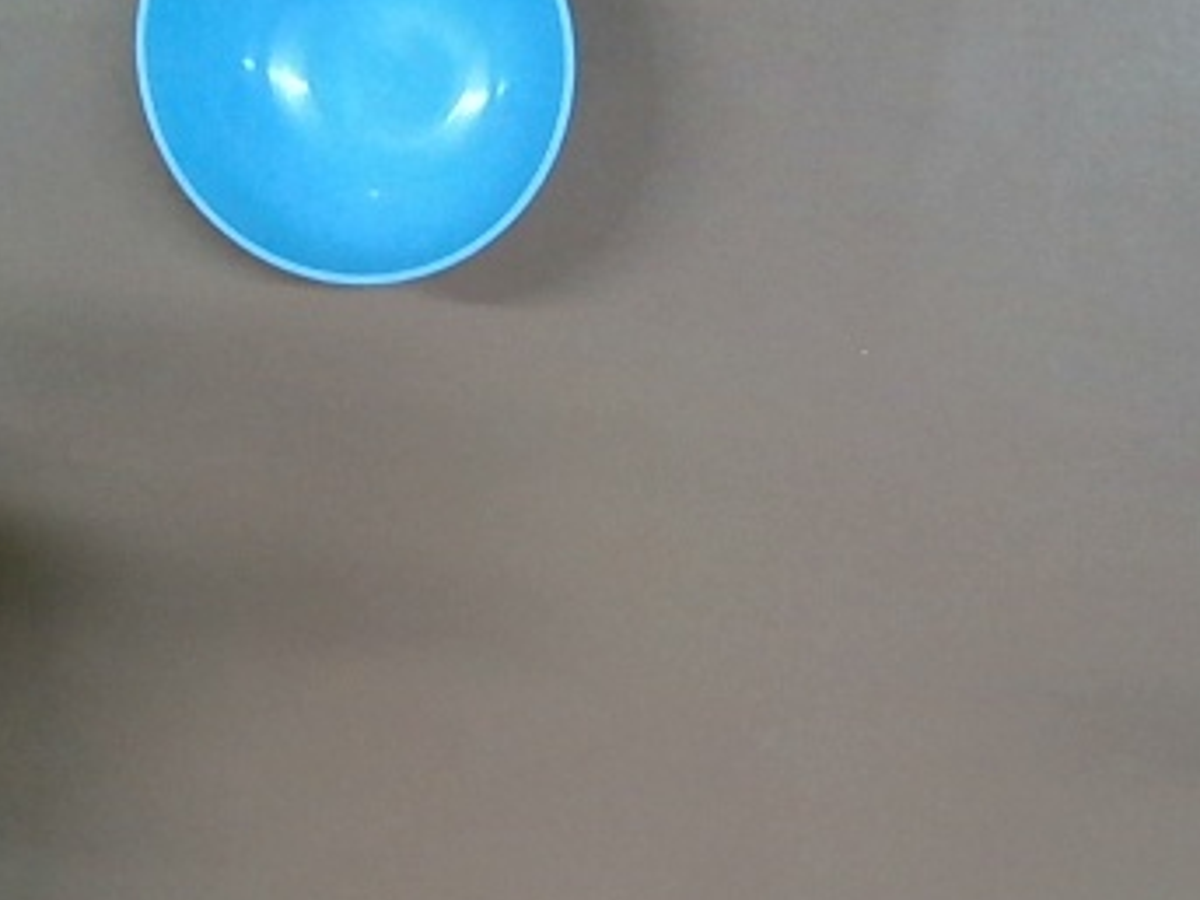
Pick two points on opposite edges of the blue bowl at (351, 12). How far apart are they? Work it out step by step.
Real span ~ 13.4 cm
Opposite edges: (138, 54), (575, 54)
Span in the image = 575 - 138 = 437 px
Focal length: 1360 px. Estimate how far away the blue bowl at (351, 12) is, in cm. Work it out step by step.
Depth = focal length * real span / span in the image = 1360 * 13.4 / 437 = 41.7 cm
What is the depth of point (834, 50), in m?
0.459
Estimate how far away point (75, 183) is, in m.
0.479
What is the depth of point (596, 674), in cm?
52.0
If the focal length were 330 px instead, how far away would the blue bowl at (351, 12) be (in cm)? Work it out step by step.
Depth = focal length * real span / span in the image = 330 * 13.4 / 437 = 10.1 cm
